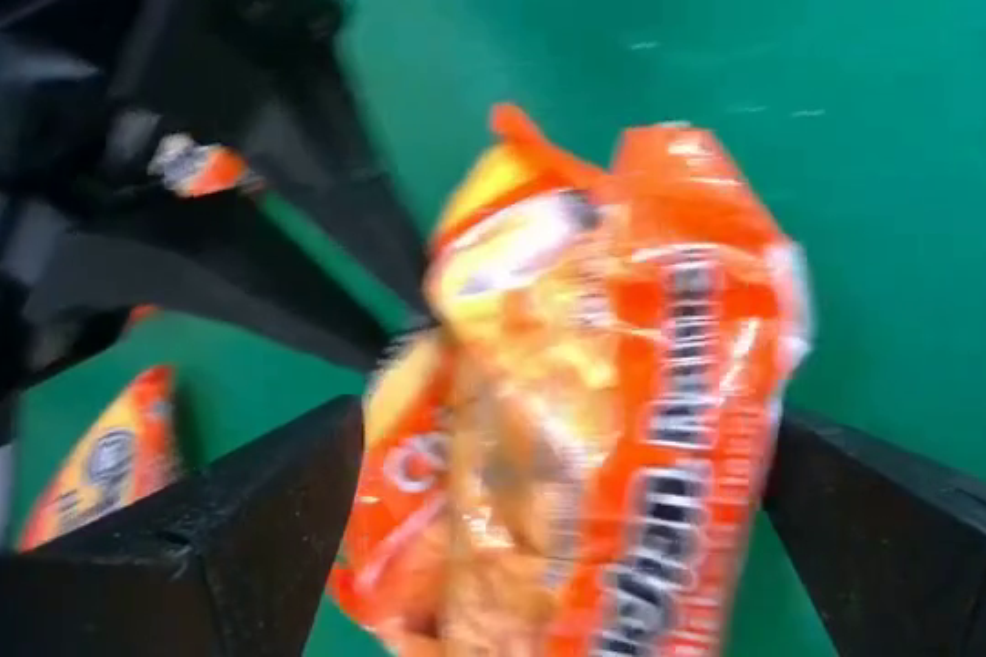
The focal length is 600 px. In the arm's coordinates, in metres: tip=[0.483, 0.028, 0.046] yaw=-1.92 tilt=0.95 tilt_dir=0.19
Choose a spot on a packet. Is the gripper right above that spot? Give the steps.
Packet: at (590, 382)
Spot straight below the gripper: (570, 427)
Gap right in the image ≈ 0.009 m
Gap up in the image ≈ 0.004 m
Image right, in the arm's axes = (cos(yaw), sin(yaw)) = (cos(-1.92), sin(-1.92)) = (-0.342, -0.940)
Image up, in the arm's axes = (-sin(yaw), cos(yaw)) = (0.940, -0.342)
Move = gap right × image right + gap up × image up = 0.009 × (-0.342, -0.940) + 0.004 × (0.940, -0.342) = (0.001, -0.010) m
New position = tip + move = (0.483, 0.028) + (0.001, -0.010) = (0.484, 0.018) m
Distance to move = √(0.001² + (-0.010)²) = 0.010 m
Lined up (within 0.02 m)? 0.010 < 0.02, so yes
